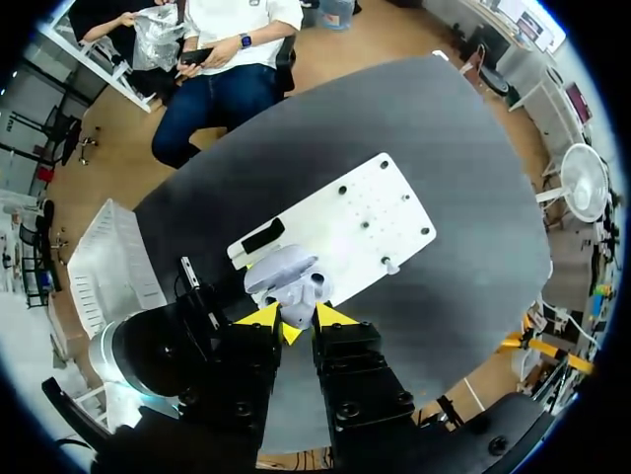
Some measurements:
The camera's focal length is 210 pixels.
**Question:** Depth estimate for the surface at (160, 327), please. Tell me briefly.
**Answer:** Around 11.6 cm.

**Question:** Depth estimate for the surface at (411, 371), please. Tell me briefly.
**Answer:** Around 27.4 cm.

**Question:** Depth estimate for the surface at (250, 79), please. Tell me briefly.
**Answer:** Around 55.3 cm.

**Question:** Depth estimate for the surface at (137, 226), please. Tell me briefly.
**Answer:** Around 33.9 cm.

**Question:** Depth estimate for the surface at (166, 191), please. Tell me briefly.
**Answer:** Around 33.9 cm.

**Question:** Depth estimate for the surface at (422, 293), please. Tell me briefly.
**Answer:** Around 28.5 cm.

